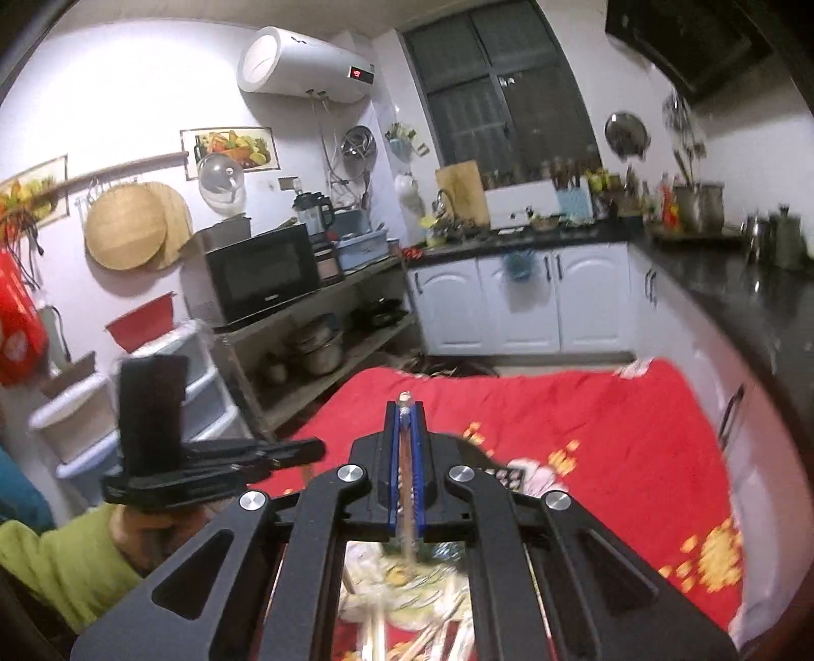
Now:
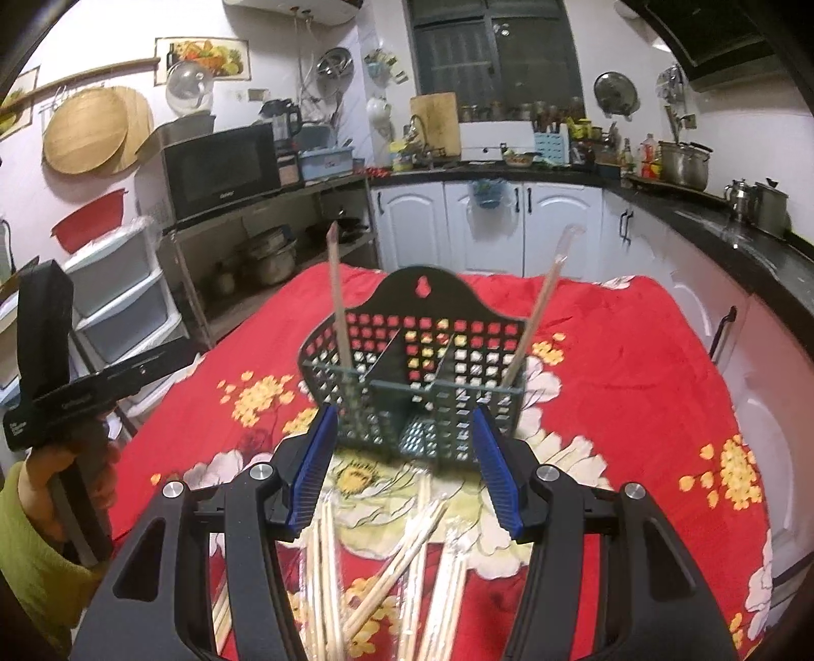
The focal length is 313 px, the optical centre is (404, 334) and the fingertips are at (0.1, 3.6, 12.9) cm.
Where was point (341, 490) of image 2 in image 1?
[390, 583]
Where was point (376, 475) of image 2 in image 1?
[415, 573]
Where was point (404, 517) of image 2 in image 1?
[434, 603]
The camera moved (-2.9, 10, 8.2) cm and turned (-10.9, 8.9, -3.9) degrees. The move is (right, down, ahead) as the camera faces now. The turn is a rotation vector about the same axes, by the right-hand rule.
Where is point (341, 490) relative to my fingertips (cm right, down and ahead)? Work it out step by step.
In image 1: (390, 583)
Lens distortion: too large to triangulate
Estimated depth ~ 25.2 cm
Right of the camera ~ -5.7 cm
Down from the camera ~ 14.0 cm
From the fingertips = (right, down, depth) - fingertips = (-5.7, 14.0, 25.2) - (0.1, 3.6, 12.9) = (-5.8, 10.4, 12.3) cm
Between the fingers? no
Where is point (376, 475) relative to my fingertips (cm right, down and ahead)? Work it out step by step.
In image 1: (415, 573)
Lens distortion: too large to triangulate
Estimated depth ~ 26.3 cm
Right of the camera ~ -2.6 cm
Down from the camera ~ 12.8 cm
From the fingertips = (right, down, depth) - fingertips = (-2.6, 12.8, 26.3) - (0.1, 3.6, 12.9) = (-2.7, 9.2, 13.4) cm
Between the fingers? no
